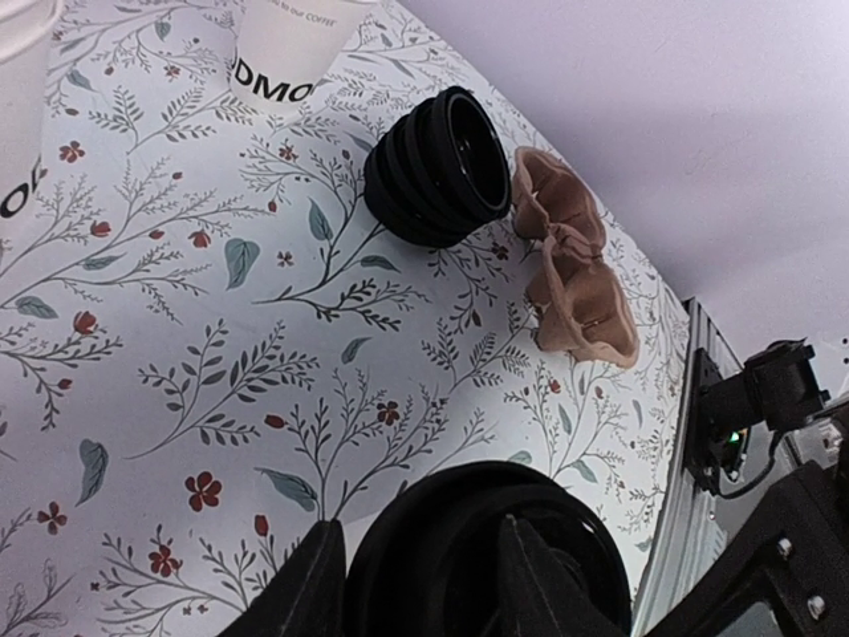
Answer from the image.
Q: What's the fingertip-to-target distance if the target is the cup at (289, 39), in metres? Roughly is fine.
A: 0.27
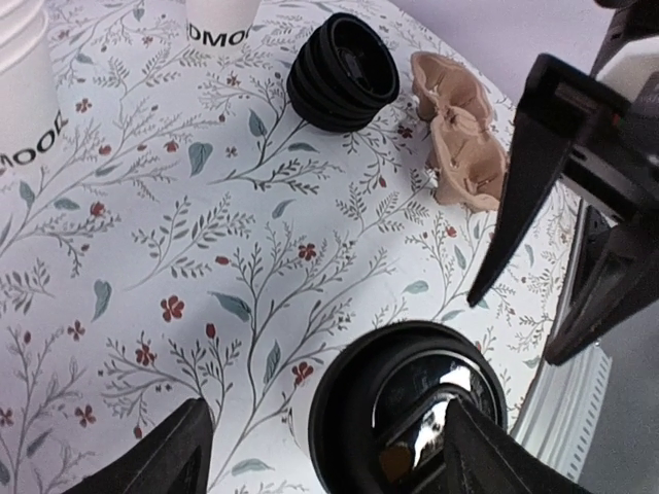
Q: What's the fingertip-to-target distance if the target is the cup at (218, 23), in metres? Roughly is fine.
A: 0.32
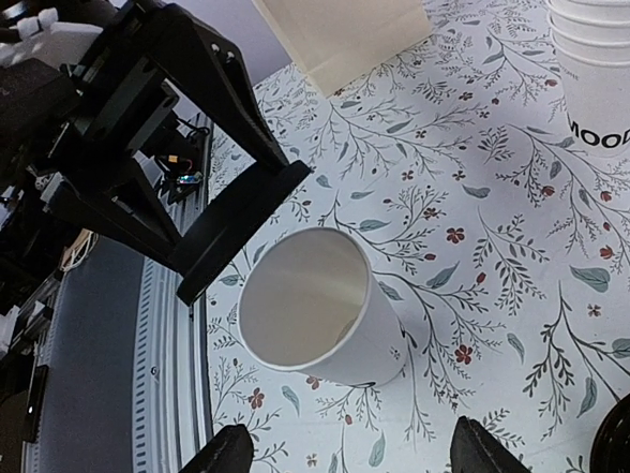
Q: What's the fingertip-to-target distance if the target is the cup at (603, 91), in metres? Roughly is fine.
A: 0.29
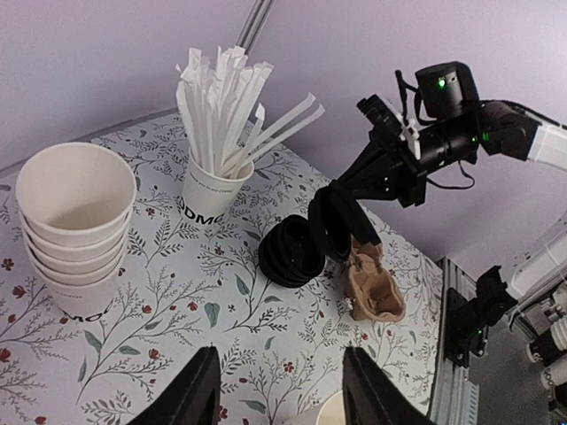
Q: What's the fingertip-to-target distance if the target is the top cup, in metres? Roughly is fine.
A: 0.21
